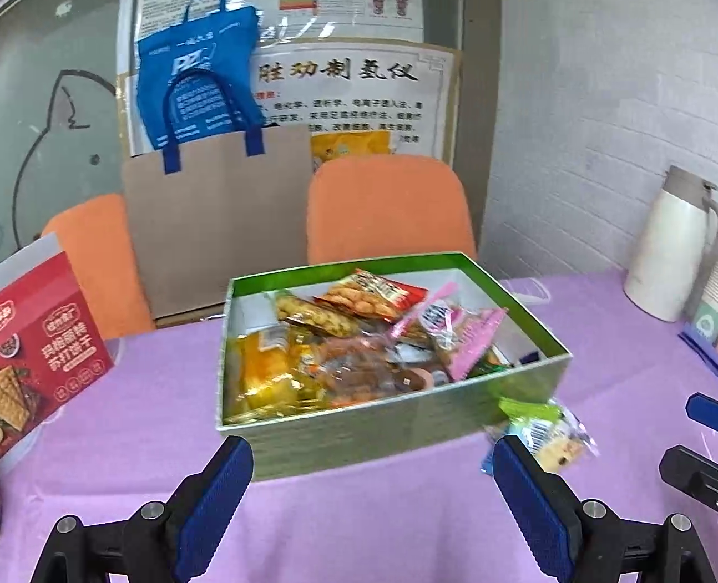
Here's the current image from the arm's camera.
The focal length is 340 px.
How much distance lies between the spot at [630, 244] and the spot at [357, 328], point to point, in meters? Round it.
0.63 m.

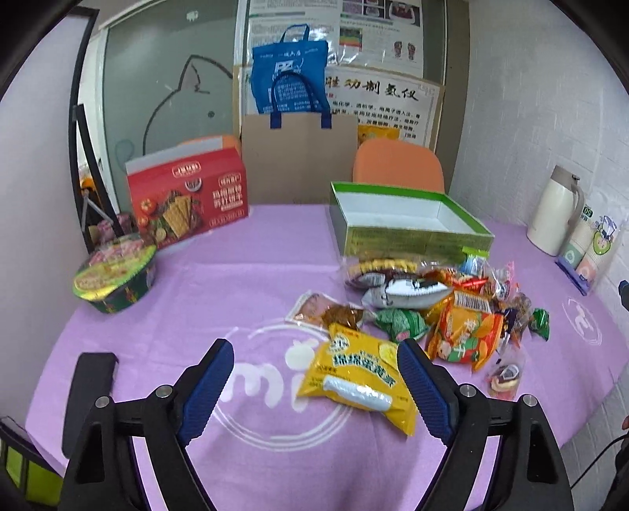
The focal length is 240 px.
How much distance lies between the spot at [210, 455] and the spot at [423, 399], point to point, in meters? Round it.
0.18 m.

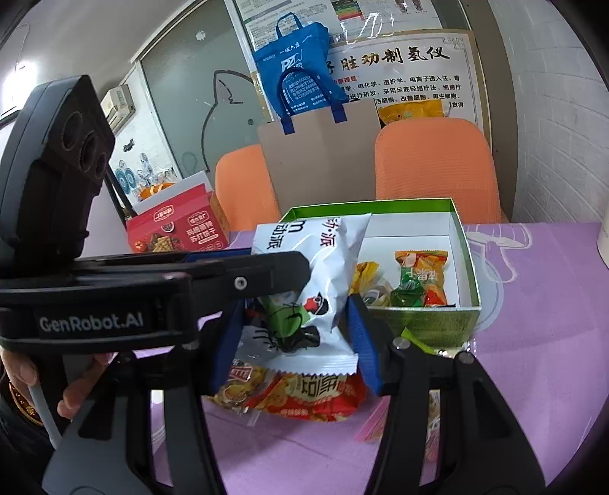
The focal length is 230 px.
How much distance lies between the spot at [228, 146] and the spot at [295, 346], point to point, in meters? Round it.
1.30 m.

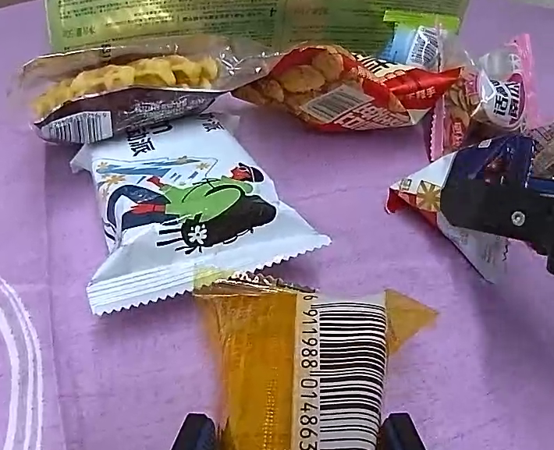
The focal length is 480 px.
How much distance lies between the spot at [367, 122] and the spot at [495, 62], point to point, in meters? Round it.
0.10 m.

